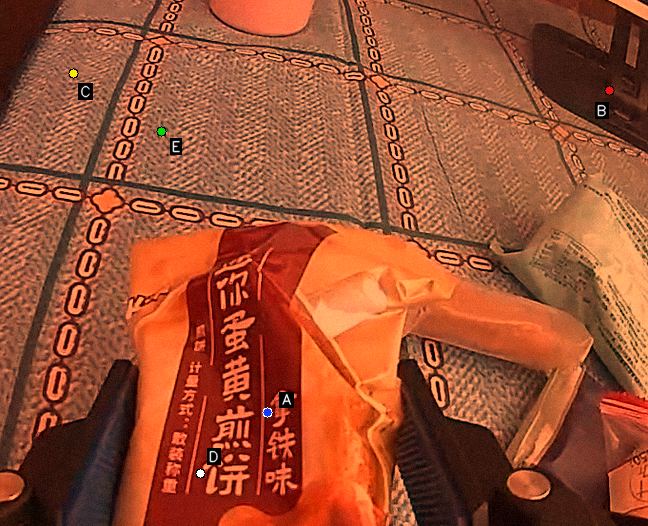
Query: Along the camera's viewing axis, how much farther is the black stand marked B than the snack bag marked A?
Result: 0.278 m
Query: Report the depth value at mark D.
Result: 0.093 m
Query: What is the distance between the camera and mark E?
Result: 0.250 m
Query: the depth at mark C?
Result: 0.262 m
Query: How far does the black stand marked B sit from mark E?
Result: 0.314 m
